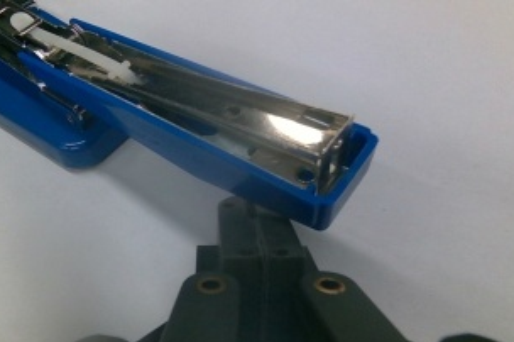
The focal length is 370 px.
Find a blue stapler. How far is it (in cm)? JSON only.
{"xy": [82, 88], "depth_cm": 11.1}
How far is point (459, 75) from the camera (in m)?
0.148
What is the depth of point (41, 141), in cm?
13.2
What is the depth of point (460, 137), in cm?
13.1
